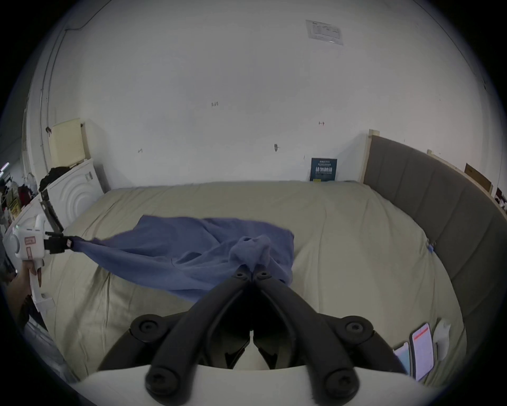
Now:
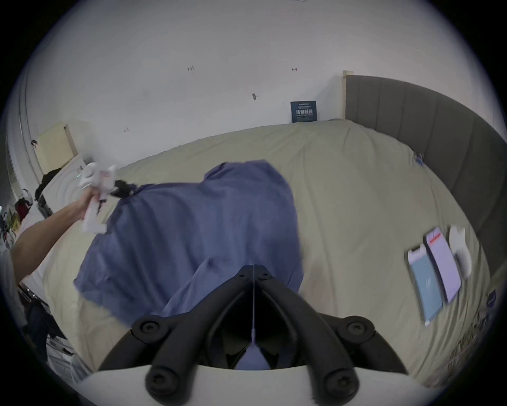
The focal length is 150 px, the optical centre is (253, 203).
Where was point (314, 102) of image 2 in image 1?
[335, 161]
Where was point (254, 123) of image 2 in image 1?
[272, 176]
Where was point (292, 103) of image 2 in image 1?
[313, 159]
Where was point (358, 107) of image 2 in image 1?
[379, 174]
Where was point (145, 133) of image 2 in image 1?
[159, 160]
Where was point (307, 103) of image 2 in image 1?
[328, 161]
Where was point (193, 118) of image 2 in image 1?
[210, 158]
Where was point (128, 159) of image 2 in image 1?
[138, 180]
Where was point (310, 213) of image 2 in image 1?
hidden
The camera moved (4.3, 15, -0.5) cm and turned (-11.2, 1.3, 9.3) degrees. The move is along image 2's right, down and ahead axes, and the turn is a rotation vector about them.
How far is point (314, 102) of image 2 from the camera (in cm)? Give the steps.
Match in image 1: (335, 161)
Lens distortion: too large to triangulate
Estimated depth ≈ 78.7 cm
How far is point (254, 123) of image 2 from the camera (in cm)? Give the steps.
Match in image 1: (272, 176)
Lens distortion: too large to triangulate
Estimated depth ≈ 88.2 cm
